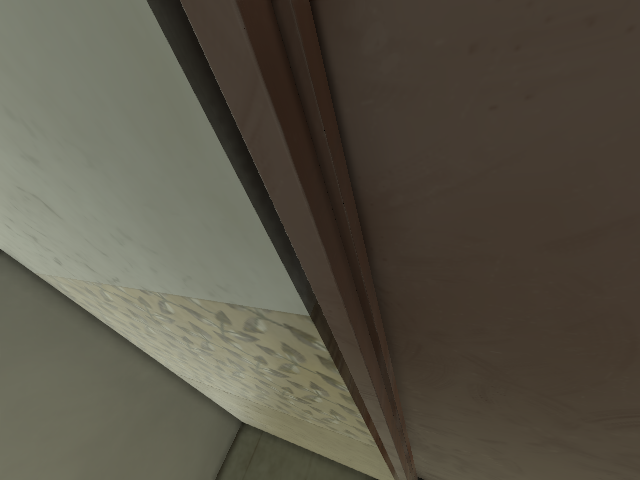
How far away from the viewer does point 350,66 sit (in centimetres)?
16.7

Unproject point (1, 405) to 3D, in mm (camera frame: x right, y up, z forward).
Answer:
(-795, -413, 616)

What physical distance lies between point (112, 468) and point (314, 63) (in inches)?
51.32

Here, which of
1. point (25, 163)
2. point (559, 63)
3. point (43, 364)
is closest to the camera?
point (559, 63)

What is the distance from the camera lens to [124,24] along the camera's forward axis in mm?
143

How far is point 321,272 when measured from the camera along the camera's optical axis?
22.2cm

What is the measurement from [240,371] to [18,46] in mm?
634

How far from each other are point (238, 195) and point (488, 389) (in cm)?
45.8

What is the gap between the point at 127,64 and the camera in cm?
16.0

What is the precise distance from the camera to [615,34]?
122 mm

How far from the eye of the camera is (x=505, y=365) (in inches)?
12.85

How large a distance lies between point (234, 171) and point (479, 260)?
0.23 m

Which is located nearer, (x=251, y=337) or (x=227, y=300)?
(x=227, y=300)

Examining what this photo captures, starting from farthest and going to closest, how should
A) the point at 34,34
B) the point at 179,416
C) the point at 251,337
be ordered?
the point at 179,416, the point at 251,337, the point at 34,34

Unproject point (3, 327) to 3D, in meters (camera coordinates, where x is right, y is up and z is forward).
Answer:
(-0.792, -0.219, 0.618)

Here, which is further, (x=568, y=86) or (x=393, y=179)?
(x=393, y=179)

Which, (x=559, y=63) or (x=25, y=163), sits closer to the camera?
(x=559, y=63)

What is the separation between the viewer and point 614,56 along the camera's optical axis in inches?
4.97

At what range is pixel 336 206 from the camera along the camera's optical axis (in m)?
0.21

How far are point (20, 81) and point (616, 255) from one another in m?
0.49

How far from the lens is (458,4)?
0.13 metres

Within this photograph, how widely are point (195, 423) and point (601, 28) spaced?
5.008 feet

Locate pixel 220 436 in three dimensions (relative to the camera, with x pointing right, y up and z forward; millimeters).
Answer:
(-499, -986, 1239)
